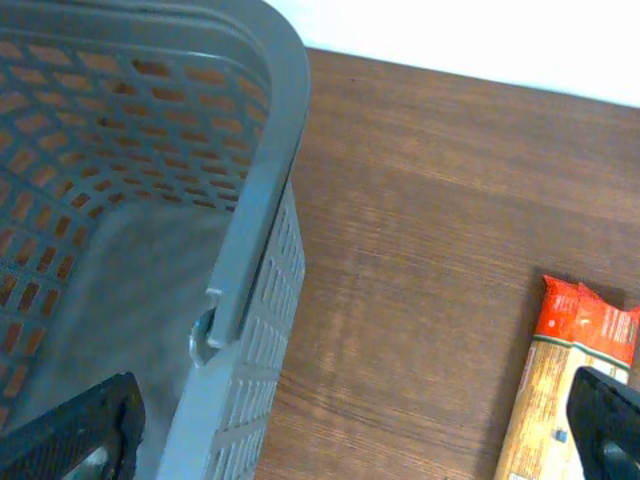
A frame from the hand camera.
[request] Up-down offset from the TCP line to the grey perforated basket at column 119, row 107, per the wrist camera? [mm]
[reply] Up by 21 millimetres
[request] Looking down from my wrist, is the grey perforated basket off to my left?
[reply] Yes
[request] How far ahead of the fingertips is the grey perforated basket, measured along the gripper's pointing direction? [mm]
[reply] ~257 millimetres
